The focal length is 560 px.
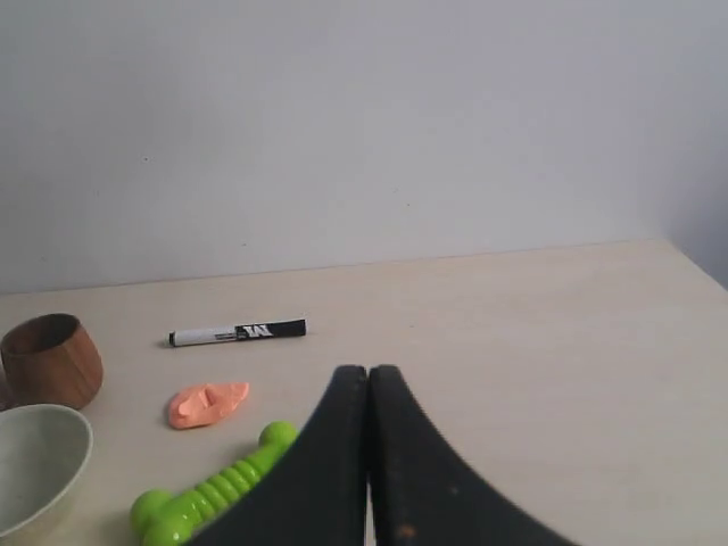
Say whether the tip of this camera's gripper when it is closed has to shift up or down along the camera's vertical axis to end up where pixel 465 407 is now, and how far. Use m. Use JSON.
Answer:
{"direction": "down", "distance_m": 0.105}

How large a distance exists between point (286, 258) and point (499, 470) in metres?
0.39

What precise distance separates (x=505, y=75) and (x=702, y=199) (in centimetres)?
31.8

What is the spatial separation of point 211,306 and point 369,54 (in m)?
0.34

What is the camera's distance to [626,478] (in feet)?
1.39

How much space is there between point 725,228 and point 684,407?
0.37 metres

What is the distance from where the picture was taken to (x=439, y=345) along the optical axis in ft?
1.90

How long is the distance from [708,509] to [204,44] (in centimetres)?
60.4

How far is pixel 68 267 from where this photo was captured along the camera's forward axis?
716 mm

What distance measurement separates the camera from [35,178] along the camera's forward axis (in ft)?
2.15

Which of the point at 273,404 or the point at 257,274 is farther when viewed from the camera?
the point at 257,274

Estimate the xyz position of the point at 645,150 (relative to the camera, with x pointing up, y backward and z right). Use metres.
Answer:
(0.121, -0.684, 0.342)

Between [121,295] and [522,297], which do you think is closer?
[522,297]

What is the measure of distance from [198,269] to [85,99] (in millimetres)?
237

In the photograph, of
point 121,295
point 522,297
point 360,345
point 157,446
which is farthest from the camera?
point 121,295

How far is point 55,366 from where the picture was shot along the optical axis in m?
0.49

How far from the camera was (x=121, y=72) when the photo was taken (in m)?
0.60

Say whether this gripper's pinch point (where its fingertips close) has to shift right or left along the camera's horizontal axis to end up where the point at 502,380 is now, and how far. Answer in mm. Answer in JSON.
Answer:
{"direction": "right", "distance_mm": 130}

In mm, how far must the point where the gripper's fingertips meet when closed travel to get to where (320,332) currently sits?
497

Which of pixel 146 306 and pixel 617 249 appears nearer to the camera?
pixel 146 306

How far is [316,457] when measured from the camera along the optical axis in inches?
3.17

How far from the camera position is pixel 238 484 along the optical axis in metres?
0.42

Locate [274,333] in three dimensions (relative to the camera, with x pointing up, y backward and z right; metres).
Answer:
(-0.089, -0.605, -0.094)

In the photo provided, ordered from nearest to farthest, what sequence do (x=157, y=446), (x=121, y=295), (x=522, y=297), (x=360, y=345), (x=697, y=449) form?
1. (x=697, y=449)
2. (x=157, y=446)
3. (x=360, y=345)
4. (x=522, y=297)
5. (x=121, y=295)

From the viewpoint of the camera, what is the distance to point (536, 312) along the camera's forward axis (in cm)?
61.8

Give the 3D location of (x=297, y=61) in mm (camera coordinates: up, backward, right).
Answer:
(204, -607, -70)

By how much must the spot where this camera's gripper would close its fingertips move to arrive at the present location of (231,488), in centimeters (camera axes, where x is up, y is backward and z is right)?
(-14.1, -29.5, -9.8)
